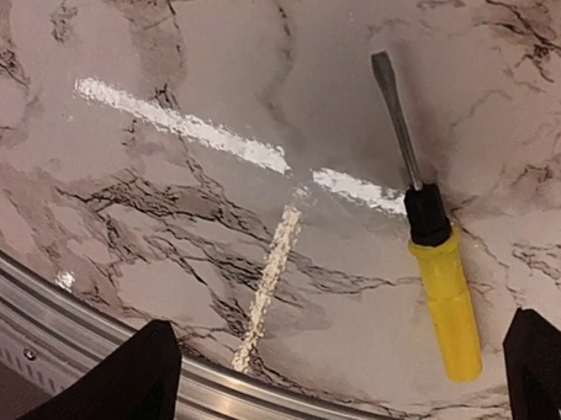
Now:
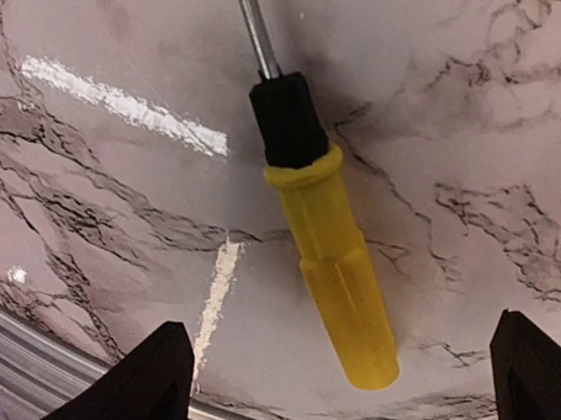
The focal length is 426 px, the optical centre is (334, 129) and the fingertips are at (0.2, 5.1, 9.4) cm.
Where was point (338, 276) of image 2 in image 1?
[451, 309]
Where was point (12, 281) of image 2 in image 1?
[171, 319]
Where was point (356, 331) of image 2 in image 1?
[458, 343]
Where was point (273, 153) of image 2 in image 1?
[418, 236]
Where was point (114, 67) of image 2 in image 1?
[291, 171]
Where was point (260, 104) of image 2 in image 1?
[411, 206]
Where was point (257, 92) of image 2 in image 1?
[409, 199]
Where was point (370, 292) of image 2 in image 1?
[470, 317]
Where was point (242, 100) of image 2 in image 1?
[388, 195]
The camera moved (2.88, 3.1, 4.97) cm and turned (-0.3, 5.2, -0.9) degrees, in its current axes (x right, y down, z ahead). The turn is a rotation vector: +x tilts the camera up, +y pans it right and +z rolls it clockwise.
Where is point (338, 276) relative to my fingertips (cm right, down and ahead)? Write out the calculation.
In image 1: (451, 309)
Lens distortion: too large to triangulate
Depth by eye: about 10.0 cm
Right of the camera = (x - centre x) * depth / focal length = (338 - 334) * 10.0 / 426 = 0.1 cm
Down from the camera = (y - centre y) * depth / focal length = (276 - 129) * 10.0 / 426 = 3.5 cm
Offset = (right, down, depth) - fingertips = (0.1, 3.5, 10.0) - (0.2, 5.1, 9.4) = (-0.1, -1.6, 0.6) cm
Between the fingers? maybe
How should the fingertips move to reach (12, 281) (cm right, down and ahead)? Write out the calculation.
In image 1: (171, 319)
Lens distortion: too large to triangulate
Depth by eye: about 12.7 cm
Right of the camera: about -12.7 cm
Down from the camera: about 6.0 cm
Offset = (right, down, depth) - fingertips = (-12.7, 6.0, 12.7) - (0.2, 5.1, 9.4) = (-12.9, 0.9, 3.3) cm
Between the fingers? no
